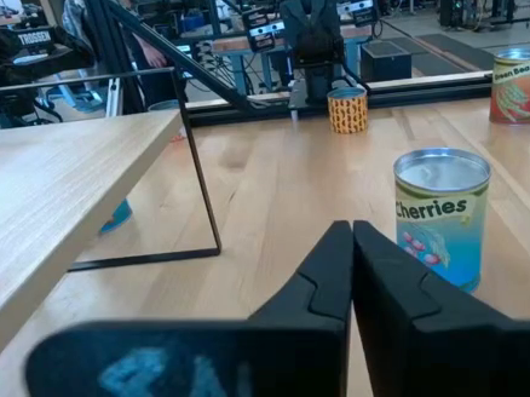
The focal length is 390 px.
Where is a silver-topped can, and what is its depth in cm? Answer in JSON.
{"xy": [442, 173], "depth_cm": 28.3}
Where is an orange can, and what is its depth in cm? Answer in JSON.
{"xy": [517, 74], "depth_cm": 56.6}
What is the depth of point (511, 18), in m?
3.663
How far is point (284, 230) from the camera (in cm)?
41.1
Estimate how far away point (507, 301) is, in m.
0.290
